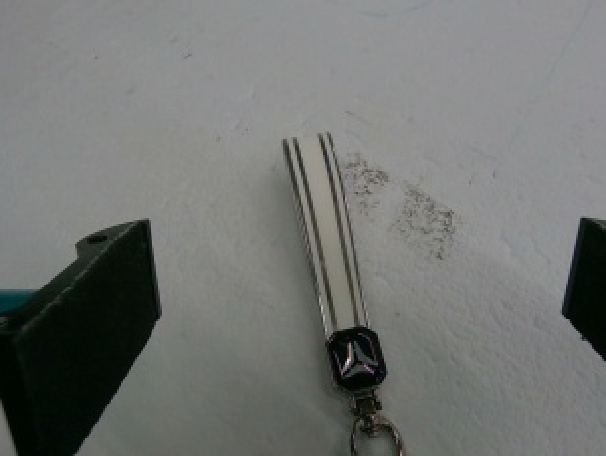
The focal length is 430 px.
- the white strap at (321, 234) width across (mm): 15
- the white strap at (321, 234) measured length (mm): 66
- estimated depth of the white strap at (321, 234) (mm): 139
